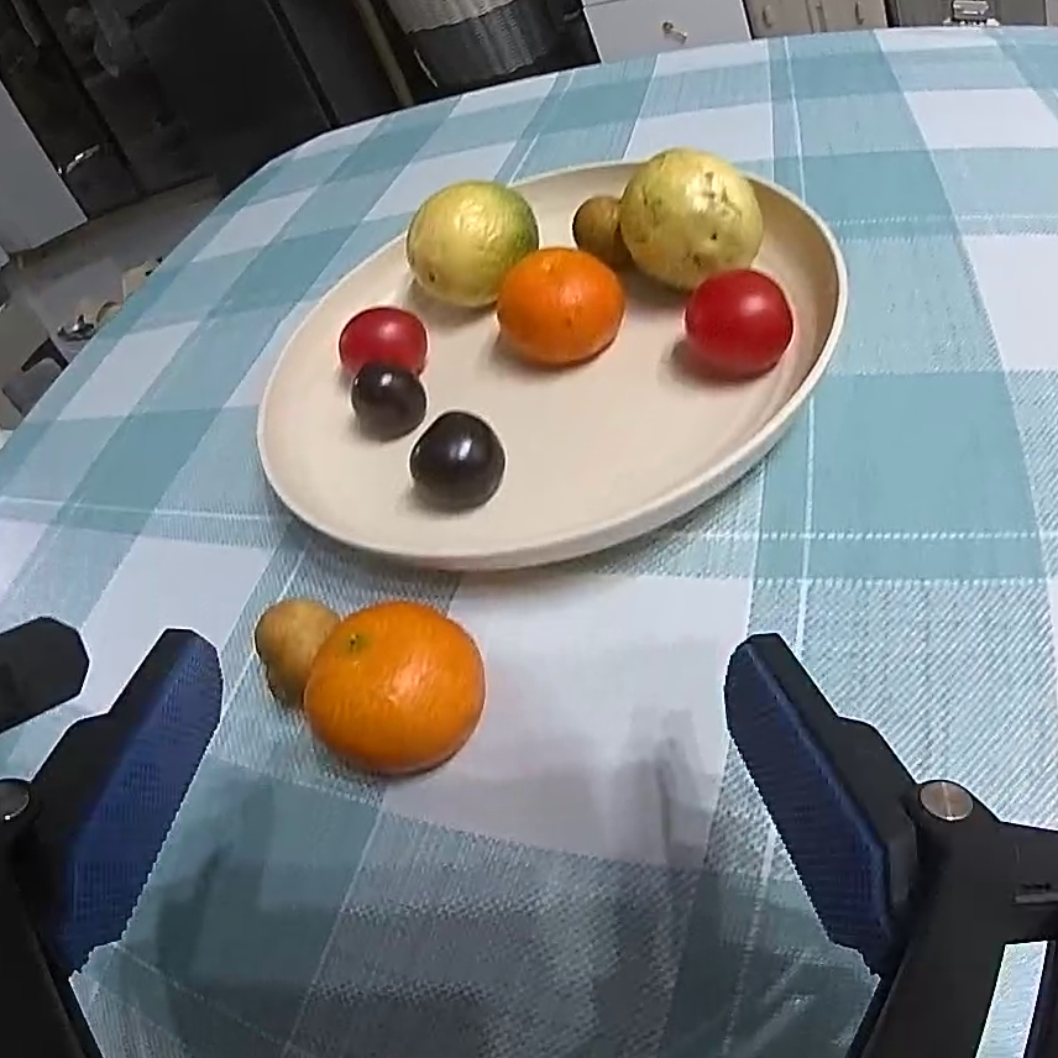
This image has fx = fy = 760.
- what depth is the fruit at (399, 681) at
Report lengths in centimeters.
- 18.1 centimeters
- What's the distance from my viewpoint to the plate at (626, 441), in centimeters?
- 25.1 centimeters
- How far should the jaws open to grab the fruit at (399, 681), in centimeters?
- 4.4 centimeters
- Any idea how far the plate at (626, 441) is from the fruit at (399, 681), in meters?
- 0.115 meters
